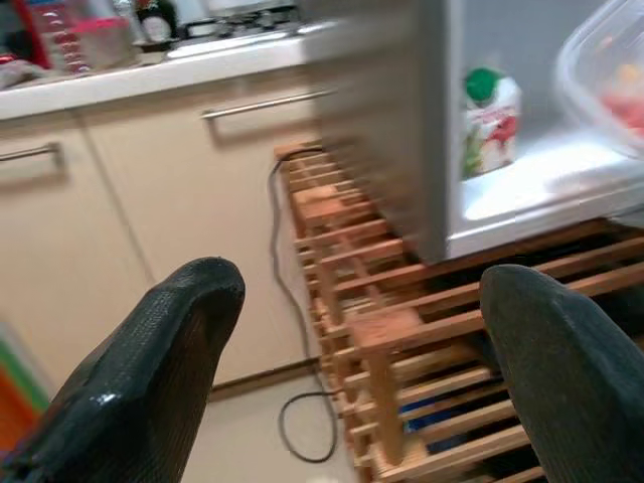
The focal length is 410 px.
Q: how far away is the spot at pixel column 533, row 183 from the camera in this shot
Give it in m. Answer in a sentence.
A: Relative to the camera, the spot at pixel column 533, row 183 sits at a depth of 0.392 meters.
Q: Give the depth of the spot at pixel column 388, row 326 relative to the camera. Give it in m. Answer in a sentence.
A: The distance between the camera and the spot at pixel column 388, row 326 comes out to 0.316 meters.
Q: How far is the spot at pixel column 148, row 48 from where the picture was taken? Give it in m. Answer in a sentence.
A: The z-distance from the camera to the spot at pixel column 148, row 48 is 0.888 meters.
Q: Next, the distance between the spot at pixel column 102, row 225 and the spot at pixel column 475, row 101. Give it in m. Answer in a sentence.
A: The distance of the spot at pixel column 102, row 225 from the spot at pixel column 475, row 101 is about 0.663 meters.
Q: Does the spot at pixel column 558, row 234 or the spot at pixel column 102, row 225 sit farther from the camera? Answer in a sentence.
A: Measured from the camera, the farther of the spot at pixel column 558, row 234 and the spot at pixel column 102, row 225 is the spot at pixel column 102, row 225.
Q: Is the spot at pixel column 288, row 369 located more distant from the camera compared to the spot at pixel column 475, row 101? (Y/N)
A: Y
